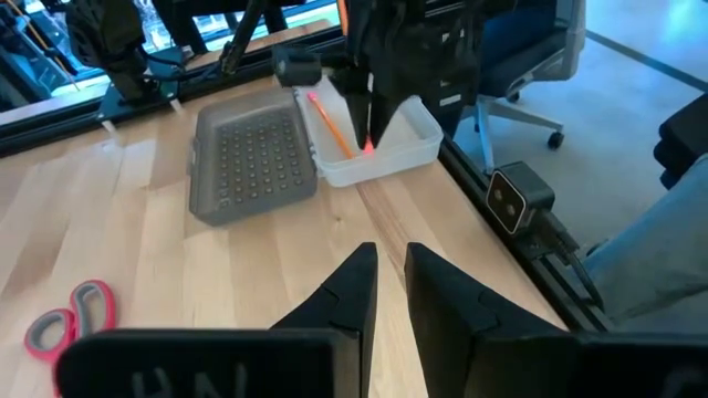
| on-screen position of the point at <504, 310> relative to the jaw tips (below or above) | Below. |
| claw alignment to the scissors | 27 cm left and 15 cm down. |
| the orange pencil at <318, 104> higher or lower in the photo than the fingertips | Higher. |
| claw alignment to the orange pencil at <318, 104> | 7 cm left and 1 cm up. |
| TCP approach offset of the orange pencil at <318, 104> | 42 cm. |
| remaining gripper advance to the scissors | 17 cm. |
